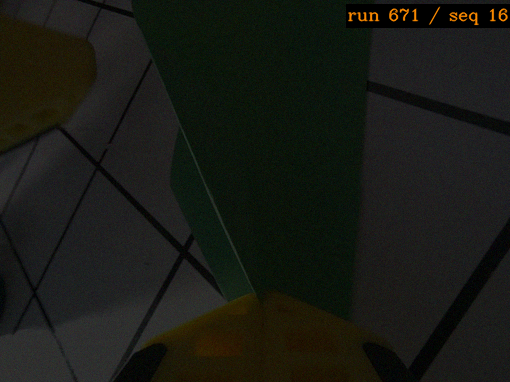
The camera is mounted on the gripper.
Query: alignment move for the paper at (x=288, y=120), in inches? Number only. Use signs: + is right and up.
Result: 0.4, 1.7
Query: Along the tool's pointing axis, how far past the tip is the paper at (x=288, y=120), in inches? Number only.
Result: 2.4
